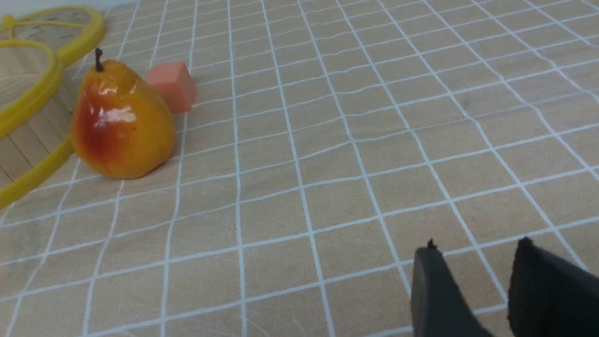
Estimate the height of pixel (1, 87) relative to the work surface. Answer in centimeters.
Roughly 2.7 cm.
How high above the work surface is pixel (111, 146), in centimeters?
Roughly 4.1 cm.
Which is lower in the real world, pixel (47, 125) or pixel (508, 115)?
Pixel (508, 115).
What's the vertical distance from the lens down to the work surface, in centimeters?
Roughly 21.8 cm.
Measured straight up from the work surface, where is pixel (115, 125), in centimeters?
Roughly 5.4 cm.
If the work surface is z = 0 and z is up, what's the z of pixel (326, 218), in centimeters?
Roughly 0.0 cm.
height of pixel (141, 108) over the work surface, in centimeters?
Roughly 5.6 cm.
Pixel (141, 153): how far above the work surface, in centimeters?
Roughly 2.6 cm.
